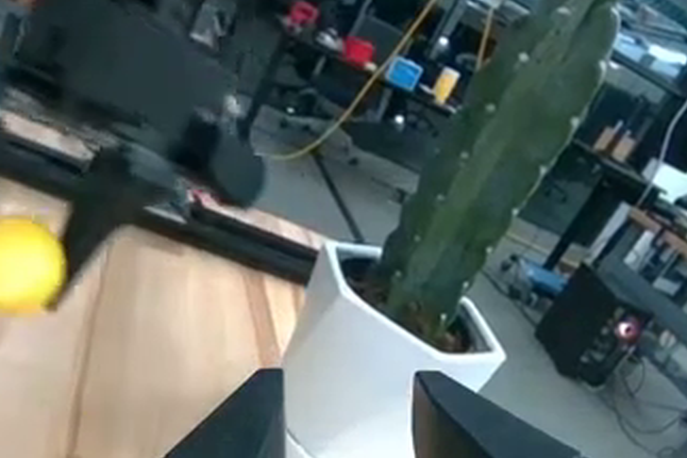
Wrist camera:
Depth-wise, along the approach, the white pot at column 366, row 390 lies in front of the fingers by 30 cm.
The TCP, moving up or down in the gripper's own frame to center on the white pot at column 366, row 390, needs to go 17 cm down.
